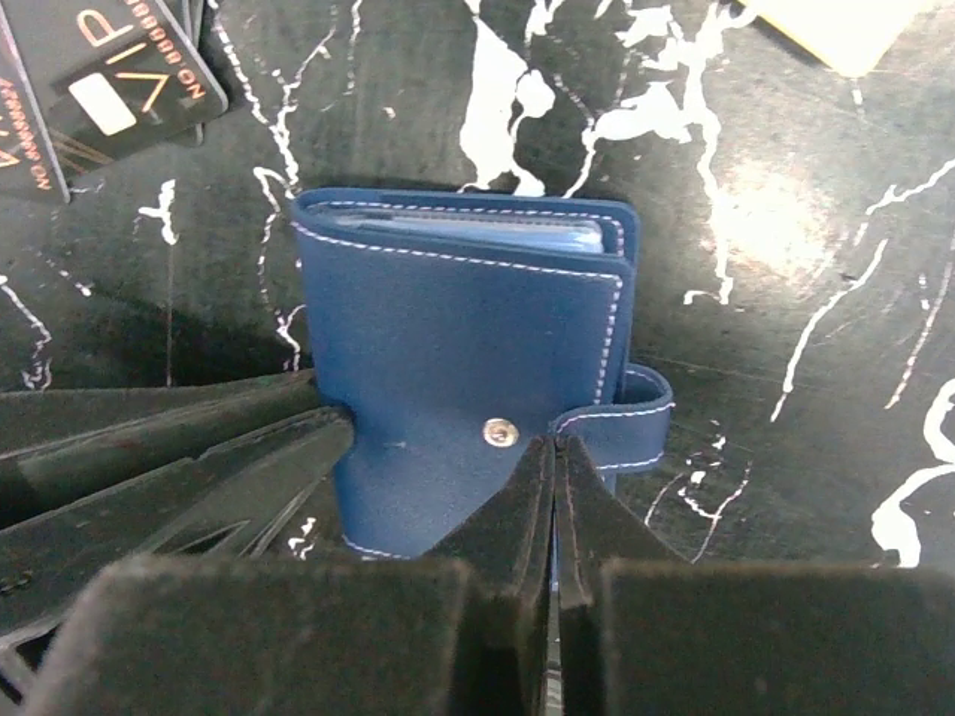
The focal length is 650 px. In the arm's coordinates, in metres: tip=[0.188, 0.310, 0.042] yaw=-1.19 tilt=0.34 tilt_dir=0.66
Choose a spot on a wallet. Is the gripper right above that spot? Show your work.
Wallet: at (467, 287)
Where the gripper would land: (558, 427)
Error right in the image ~ -0.020 m
Error up in the image ~ 0.036 m
Image right, in the arm's axes = (cos(yaw), sin(yaw)) = (cos(-1.19), sin(-1.19)) = (0.372, -0.928)
Image up, in the arm's axes = (-sin(yaw), cos(yaw)) = (0.928, 0.372)
Move = error right * image right + error up * image up = -0.020 * (0.372, -0.928) + 0.036 * (0.928, 0.372) = (0.026, 0.032) m
New position = tip + move = (0.188, 0.310) + (0.026, 0.032) = (0.214, 0.342) m
Distance to move = sqrt(0.026**2 + 0.032**2) = 0.041 m
Lined up (within 0.02 m)? 0.041 >= 0.02, so no
